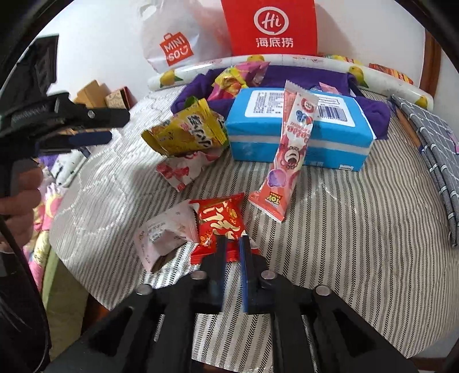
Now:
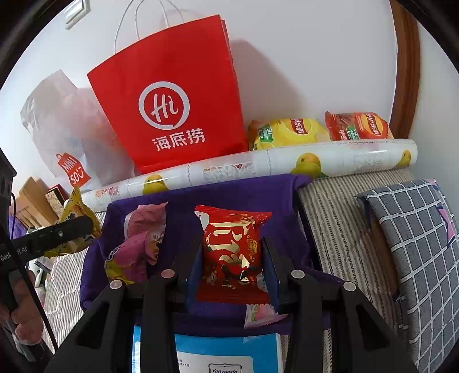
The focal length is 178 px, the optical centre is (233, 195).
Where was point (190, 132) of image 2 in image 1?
[284, 39]
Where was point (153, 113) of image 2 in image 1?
[263, 23]
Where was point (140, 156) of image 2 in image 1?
[241, 47]
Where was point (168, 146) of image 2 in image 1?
[266, 45]
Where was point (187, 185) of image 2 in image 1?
[279, 64]
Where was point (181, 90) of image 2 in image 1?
[285, 14]
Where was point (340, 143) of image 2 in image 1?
[376, 70]
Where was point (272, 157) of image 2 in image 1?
[335, 62]
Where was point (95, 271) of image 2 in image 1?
[195, 94]
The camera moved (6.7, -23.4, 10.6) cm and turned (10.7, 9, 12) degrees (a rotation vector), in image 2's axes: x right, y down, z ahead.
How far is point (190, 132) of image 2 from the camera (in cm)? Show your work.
Same point in image 1: (284, 39)
Lens distortion: too large to triangulate
Depth: about 26.7 cm
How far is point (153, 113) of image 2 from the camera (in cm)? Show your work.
Same point in image 1: (263, 23)
Lens distortion: too large to triangulate
Depth: about 23.6 cm
